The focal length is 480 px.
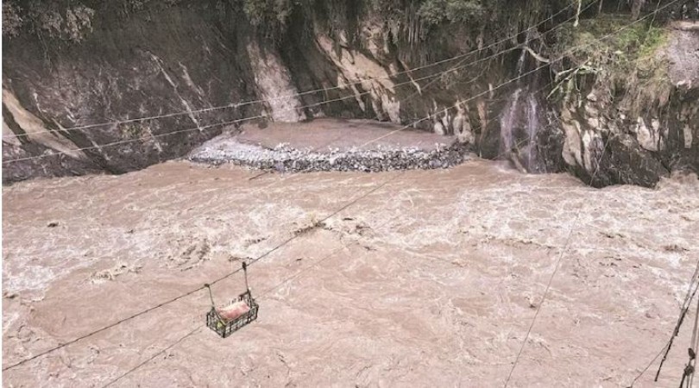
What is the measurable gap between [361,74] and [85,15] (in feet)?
21.6

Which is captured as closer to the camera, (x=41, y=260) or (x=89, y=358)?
(x=89, y=358)

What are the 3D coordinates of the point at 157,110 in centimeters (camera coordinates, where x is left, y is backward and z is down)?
(493, -1236, -214)

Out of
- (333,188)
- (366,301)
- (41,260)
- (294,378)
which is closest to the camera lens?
(294,378)

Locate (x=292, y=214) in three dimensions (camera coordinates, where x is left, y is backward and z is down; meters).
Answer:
(1.13, -9.48, 0.40)

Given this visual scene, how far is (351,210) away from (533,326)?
4.09 m

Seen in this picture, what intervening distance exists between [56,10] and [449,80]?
29.6 ft

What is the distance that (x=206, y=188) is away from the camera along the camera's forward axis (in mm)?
10836

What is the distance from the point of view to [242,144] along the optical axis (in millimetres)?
12750

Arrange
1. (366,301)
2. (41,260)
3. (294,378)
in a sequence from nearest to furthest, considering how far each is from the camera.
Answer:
(294,378), (366,301), (41,260)

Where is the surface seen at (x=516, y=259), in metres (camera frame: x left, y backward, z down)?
(-2.70, -7.80, 1.07)

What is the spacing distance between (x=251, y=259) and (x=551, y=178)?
6.20 meters

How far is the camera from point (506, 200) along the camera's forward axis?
30.5 ft

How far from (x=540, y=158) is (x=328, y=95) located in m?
5.92

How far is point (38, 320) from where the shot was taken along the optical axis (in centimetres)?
719

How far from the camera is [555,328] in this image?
652 cm

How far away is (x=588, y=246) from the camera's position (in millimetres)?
7883

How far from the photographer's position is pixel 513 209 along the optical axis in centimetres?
900

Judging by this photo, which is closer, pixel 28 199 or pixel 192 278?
pixel 192 278

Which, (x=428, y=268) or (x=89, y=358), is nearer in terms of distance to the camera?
(x=89, y=358)

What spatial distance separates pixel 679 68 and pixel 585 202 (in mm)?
2825

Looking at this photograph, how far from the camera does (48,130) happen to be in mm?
11328

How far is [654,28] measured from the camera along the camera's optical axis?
8914mm
